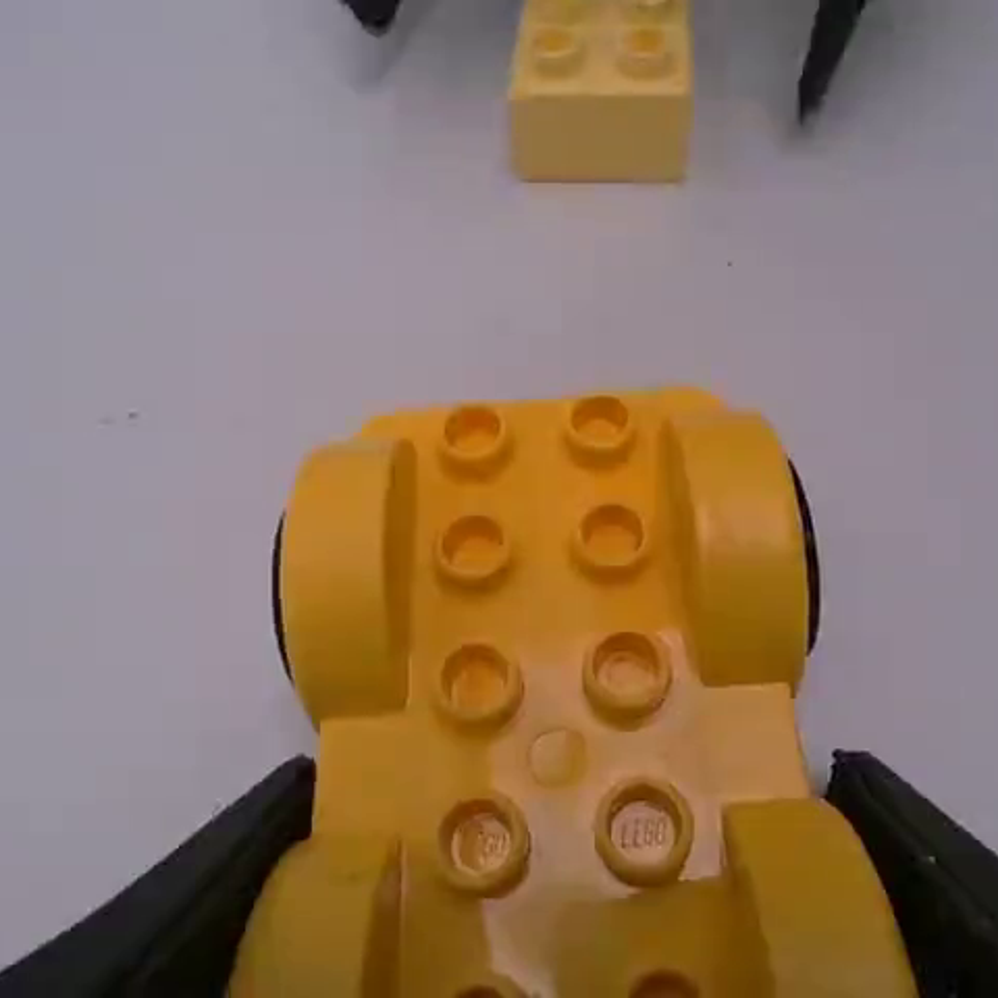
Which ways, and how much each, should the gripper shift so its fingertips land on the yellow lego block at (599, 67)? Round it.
Right 0 centimeters, up 8 centimeters and forward 9 centimeters

